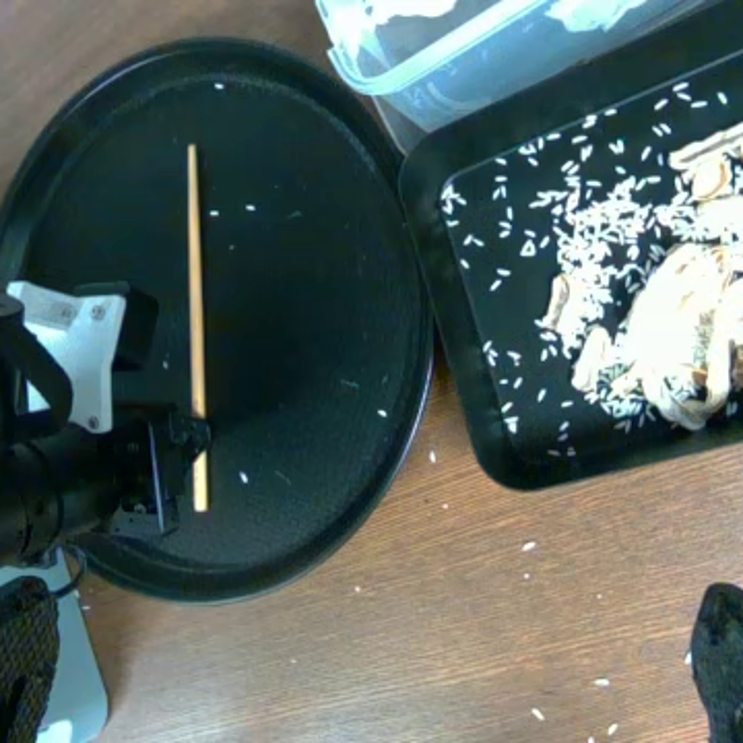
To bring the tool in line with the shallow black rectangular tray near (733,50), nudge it right.
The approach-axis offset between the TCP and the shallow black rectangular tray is 0.284 metres.
